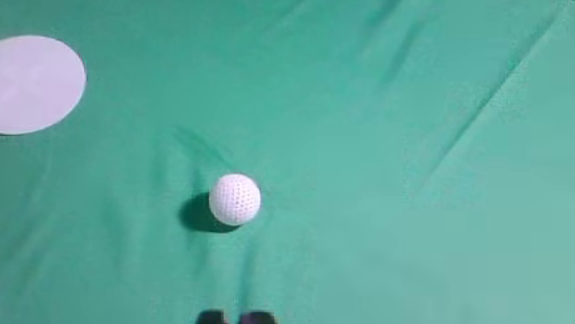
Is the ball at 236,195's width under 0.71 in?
No.

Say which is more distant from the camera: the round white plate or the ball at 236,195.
The round white plate.

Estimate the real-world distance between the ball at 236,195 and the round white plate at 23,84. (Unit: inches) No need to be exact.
Approx. 11 in.

